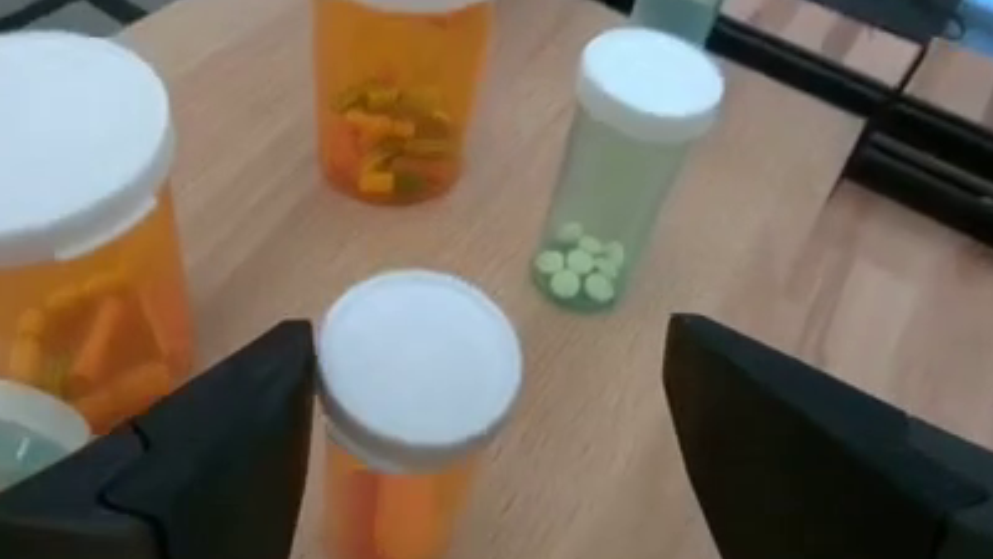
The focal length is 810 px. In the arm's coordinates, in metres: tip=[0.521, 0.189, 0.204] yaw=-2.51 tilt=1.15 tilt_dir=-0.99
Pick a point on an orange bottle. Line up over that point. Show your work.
Orange bottle: pixel (415, 418)
Spot straight below the gripper: (489, 354)
Error right in the image ≈ -0.010 m
Error up in the image ≈ -0.014 m
Image right, in the arm's axes = (cos(yaw), sin(yaw)) = (cos(-2.51), sin(-2.51)) = (-0.807, -0.590)
Image up, in the arm's axes = (-sin(yaw), cos(yaw)) = (0.590, -0.807)
Move = error right × image right + error up × image up = -0.010 × (-0.807, -0.590) + (-0.014) × (0.590, -0.807) = (0.000, 0.017) m
New position = tip + move = (0.521, 0.189) + (0.000, 0.017) = (0.521, 0.206) m
Distance to move = √(0.000² + 0.017²) = 0.017 m
Already lined up (within 0.02 m)? 0.017 < 0.02, so yes
